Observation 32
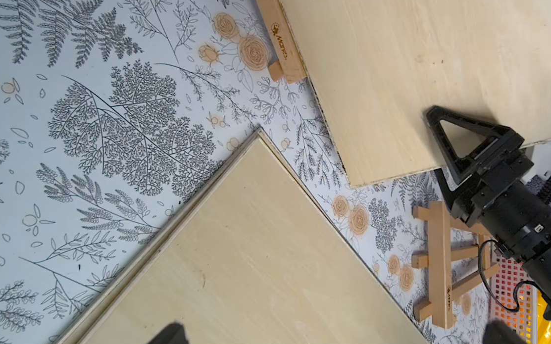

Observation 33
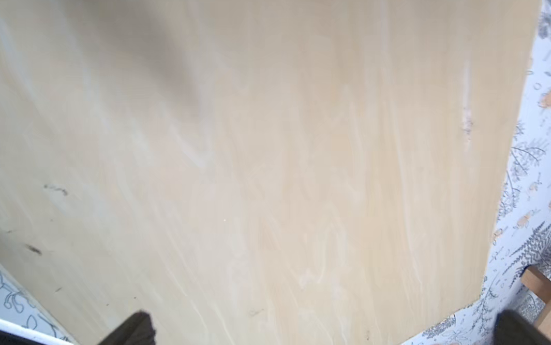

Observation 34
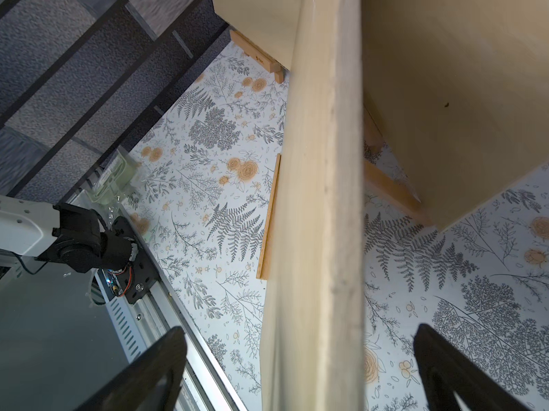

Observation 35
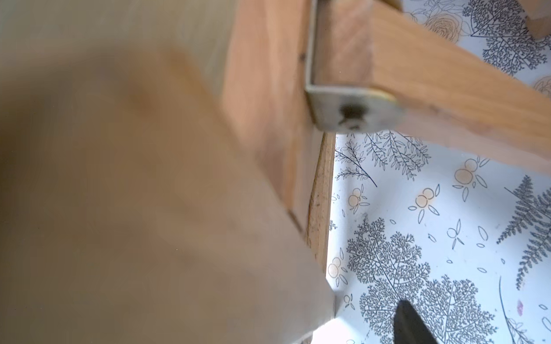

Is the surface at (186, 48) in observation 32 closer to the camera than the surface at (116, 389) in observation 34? no
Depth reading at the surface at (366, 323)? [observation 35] about 22.9 centimeters
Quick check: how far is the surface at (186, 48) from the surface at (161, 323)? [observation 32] about 24.5 centimeters
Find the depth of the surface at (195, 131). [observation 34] about 58.2 centimeters
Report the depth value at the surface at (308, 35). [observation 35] about 6.5 centimeters
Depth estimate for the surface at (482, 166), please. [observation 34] about 20.1 centimeters
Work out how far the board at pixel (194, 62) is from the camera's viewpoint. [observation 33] about 14.5 centimeters
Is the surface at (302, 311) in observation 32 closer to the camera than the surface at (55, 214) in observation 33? no
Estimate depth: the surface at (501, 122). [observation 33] about 22.4 centimeters
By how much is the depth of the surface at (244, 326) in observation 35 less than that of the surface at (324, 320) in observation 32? 35.4 centimeters
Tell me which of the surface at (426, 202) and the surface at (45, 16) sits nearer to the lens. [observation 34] the surface at (426, 202)
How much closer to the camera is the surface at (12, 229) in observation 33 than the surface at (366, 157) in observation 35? 9.5 centimeters
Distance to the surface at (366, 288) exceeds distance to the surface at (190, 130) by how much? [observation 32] about 10.6 centimeters
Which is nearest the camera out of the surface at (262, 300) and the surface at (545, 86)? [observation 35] the surface at (262, 300)
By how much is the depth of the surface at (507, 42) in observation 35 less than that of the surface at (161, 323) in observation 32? 12.1 centimeters
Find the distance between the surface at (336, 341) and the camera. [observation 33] about 31.0 centimeters
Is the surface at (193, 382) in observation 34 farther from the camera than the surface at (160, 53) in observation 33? yes
